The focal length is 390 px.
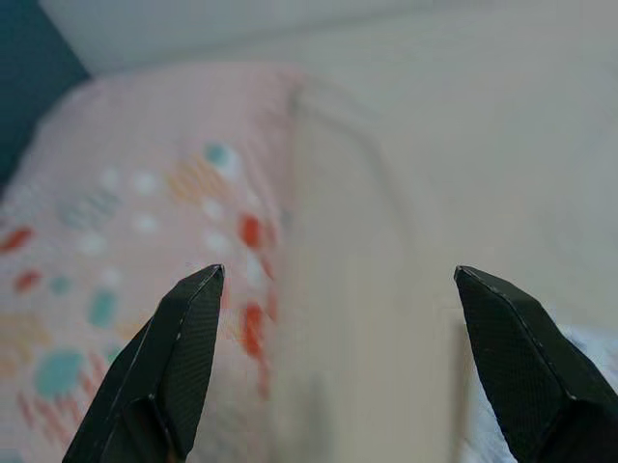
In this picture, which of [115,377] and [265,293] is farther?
[265,293]

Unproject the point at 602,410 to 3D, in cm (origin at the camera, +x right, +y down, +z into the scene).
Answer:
(4.8, 3.1, 6.5)

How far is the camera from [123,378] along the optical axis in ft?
0.230

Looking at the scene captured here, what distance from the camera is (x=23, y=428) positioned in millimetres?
254

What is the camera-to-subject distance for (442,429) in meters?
0.311

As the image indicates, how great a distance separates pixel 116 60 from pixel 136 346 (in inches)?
37.48

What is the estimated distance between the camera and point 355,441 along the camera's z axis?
0.322 metres

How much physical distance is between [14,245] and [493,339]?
0.409 metres

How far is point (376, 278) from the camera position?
0.405 m

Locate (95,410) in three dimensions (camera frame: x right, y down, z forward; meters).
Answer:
(-0.036, 0.031, 0.065)

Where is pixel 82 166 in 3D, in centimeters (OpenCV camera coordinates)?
(-24.1, -6.3, 41.4)

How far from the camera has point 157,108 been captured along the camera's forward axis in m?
0.463

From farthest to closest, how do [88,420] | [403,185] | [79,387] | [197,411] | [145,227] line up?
[403,185] > [145,227] > [79,387] > [197,411] > [88,420]

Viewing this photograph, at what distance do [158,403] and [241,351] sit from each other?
0.254 meters

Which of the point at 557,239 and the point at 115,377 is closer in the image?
the point at 115,377

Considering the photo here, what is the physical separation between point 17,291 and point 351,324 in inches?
11.33

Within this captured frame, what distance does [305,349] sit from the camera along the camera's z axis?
0.377m

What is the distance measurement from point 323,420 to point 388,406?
0.058 metres

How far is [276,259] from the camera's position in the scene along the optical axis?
399mm

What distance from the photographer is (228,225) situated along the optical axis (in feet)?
1.184

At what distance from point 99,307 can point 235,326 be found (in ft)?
0.337

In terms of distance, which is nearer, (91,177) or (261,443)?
(261,443)

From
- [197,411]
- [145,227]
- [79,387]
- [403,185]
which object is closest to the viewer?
[197,411]
